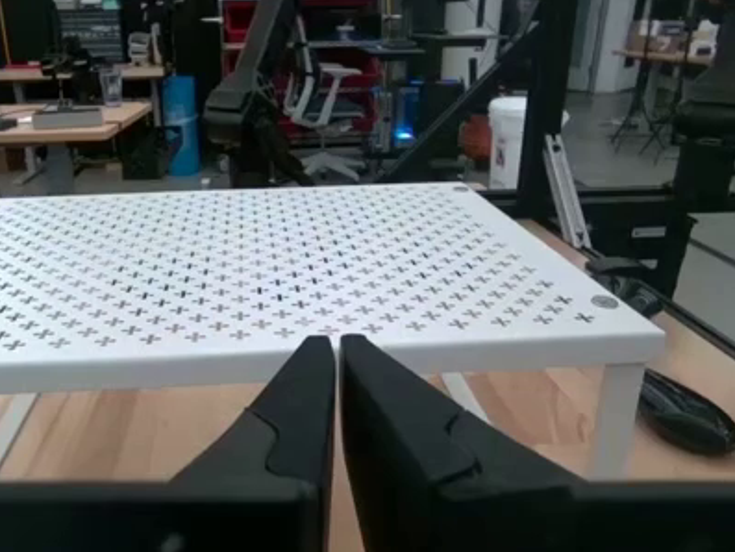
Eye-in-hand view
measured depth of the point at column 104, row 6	4.611 metres
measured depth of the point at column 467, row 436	0.071 metres
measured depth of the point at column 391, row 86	3.882 metres
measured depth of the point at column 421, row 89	3.939 metres
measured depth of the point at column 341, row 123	4.300 metres
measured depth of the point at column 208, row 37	4.751 metres
